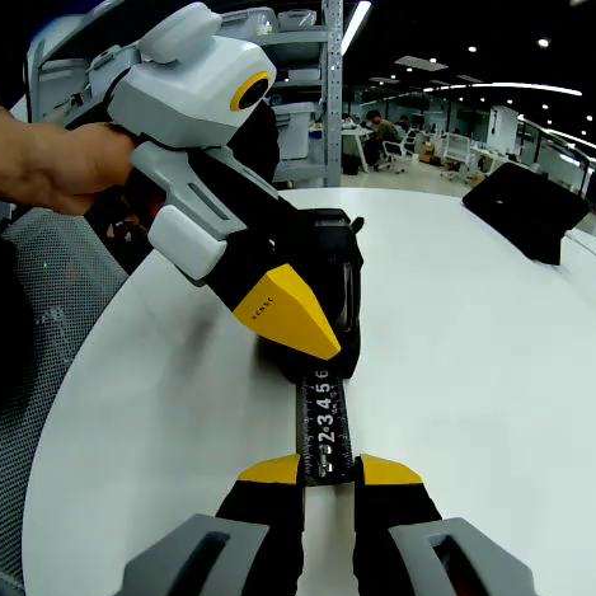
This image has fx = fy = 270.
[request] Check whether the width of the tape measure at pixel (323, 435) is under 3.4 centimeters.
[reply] yes
